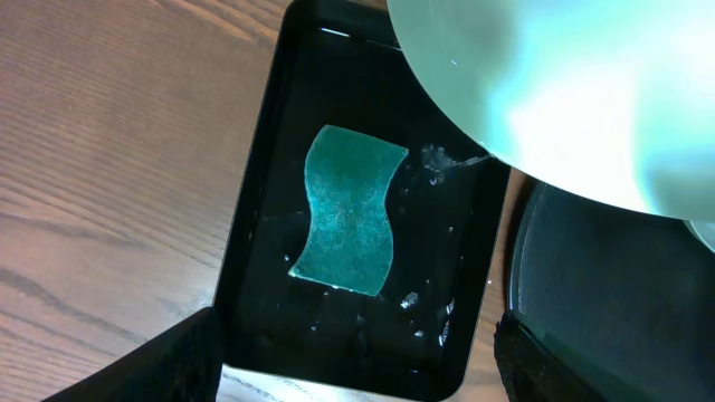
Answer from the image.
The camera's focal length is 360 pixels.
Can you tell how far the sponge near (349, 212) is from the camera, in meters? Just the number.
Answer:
0.289
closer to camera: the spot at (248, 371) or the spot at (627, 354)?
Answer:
spot at (248, 371)
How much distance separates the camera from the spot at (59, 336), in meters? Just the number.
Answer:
0.270
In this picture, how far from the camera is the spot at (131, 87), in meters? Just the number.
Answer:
0.277
